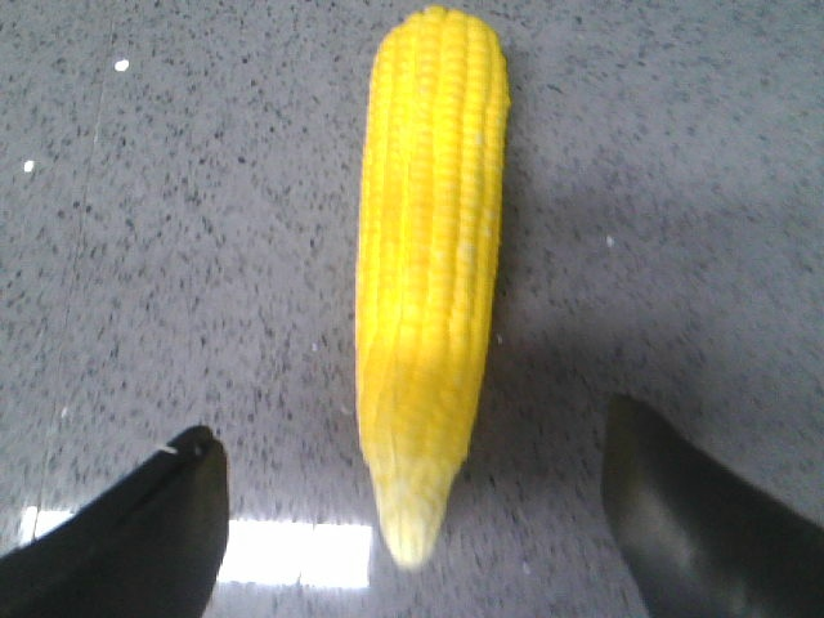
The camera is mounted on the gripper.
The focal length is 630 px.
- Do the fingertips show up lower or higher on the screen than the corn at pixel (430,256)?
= Lower
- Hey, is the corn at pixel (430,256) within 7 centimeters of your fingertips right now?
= No
